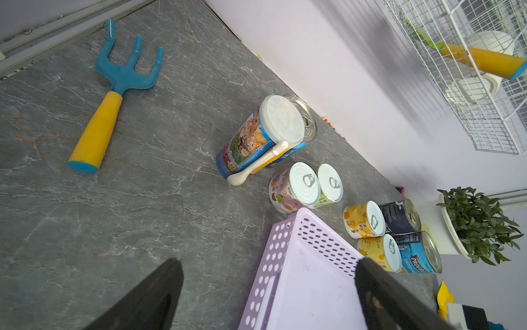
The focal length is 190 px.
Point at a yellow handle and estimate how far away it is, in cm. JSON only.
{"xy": [85, 162], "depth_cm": 19.5}
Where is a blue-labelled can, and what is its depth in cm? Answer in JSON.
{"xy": [418, 248], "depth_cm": 41.3}
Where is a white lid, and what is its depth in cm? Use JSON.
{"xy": [280, 117], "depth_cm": 22.0}
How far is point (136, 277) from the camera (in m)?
0.20
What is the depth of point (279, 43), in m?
0.48
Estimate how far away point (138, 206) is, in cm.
22.8
